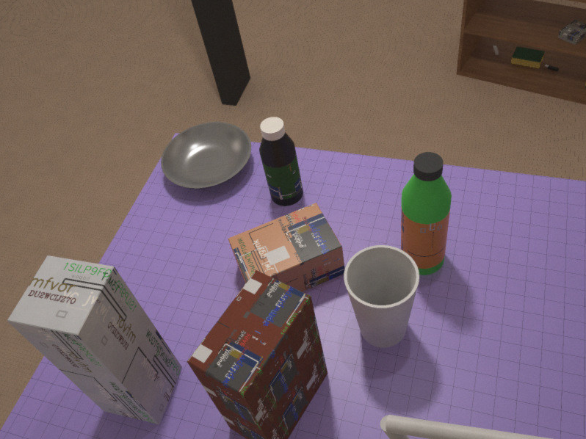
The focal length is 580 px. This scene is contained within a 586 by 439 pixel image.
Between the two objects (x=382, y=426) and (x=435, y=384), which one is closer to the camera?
(x=382, y=426)

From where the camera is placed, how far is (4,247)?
2.039 metres

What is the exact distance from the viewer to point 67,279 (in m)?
0.517

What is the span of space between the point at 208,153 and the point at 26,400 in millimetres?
427

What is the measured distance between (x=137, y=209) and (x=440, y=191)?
454 millimetres

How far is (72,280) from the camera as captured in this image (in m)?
0.516

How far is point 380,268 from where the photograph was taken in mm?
643

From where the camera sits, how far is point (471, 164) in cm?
198.2

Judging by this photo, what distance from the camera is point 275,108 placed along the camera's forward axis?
2.306m

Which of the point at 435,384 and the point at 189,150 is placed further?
the point at 189,150

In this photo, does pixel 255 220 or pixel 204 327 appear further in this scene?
pixel 255 220

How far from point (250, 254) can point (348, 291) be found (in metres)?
0.157

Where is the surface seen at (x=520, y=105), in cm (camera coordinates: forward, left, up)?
(212.7, -83.4, 41.9)

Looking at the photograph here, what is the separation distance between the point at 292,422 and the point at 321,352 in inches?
3.13

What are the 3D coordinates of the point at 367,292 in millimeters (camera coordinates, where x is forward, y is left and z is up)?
(668, -86, -84)

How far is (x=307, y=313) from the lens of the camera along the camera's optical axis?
53.3 cm

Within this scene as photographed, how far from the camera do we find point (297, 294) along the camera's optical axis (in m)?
0.527

